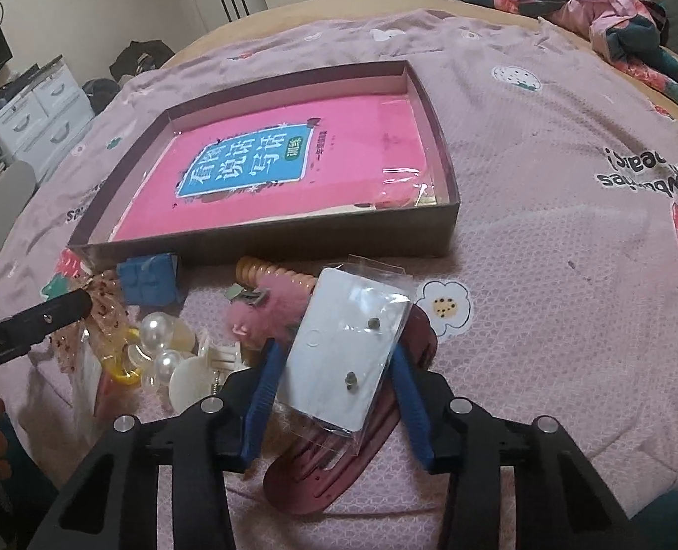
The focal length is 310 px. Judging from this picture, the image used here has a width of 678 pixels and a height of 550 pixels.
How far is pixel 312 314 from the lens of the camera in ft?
0.421

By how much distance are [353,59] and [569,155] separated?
29.3 cm

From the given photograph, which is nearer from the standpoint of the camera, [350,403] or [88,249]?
[350,403]

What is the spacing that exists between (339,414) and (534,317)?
10.6 cm

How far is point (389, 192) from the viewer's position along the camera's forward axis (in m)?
0.198

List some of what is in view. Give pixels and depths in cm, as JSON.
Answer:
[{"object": "white earring card", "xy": [344, 358], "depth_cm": 12.0}, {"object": "pink book", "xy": [289, 165], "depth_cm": 23.3}, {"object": "dark red hair clip", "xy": [339, 462], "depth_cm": 11.1}]

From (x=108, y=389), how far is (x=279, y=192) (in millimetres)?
179

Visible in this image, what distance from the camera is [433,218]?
144 millimetres

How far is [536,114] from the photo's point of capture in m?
0.214

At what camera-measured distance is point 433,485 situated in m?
0.100

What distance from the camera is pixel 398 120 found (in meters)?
0.248

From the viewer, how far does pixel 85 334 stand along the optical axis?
134mm

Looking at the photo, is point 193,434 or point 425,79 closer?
point 193,434

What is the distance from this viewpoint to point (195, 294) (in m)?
0.179

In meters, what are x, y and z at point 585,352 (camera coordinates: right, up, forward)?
(0.125, -0.040, 0.113)

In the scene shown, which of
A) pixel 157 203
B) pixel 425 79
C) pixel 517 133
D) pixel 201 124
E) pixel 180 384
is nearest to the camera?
pixel 180 384

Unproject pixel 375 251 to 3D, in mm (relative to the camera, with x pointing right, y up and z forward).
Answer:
(20, 13, 166)

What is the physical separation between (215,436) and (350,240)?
0.117 meters
